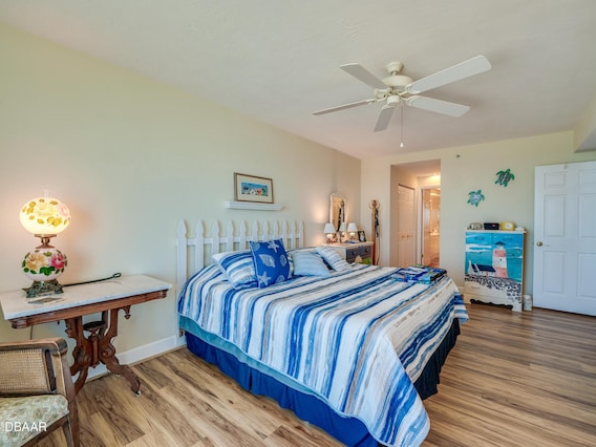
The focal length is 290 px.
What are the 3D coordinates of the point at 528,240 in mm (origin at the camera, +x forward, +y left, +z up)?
(4198, -3394, -257)

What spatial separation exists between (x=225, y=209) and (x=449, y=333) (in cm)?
248

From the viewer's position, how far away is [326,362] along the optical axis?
161 centimetres

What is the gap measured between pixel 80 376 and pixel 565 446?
2.98 m

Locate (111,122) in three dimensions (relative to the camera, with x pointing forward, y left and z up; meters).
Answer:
(2.34, 1.52, 0.83)

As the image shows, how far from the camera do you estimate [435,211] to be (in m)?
8.02

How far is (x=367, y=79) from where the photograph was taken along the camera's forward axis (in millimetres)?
1926

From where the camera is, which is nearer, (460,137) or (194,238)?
(194,238)

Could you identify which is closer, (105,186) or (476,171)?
(105,186)

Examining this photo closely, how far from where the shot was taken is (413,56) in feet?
6.89

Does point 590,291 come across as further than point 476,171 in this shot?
No

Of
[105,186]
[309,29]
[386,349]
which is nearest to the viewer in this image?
[386,349]

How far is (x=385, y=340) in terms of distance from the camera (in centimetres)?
147

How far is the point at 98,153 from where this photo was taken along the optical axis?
2.27 meters

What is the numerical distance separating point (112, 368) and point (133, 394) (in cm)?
23

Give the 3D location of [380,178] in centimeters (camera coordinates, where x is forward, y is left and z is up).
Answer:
(544, -157, 85)

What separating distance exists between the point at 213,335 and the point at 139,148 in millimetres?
1727

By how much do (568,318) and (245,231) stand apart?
420cm

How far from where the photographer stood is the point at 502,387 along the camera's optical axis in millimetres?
2134

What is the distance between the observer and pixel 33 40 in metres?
1.99

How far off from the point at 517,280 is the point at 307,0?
433 centimetres

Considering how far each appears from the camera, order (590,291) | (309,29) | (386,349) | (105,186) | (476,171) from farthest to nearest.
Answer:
(476,171) → (590,291) → (105,186) → (309,29) → (386,349)

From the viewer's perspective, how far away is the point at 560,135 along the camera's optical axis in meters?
3.91
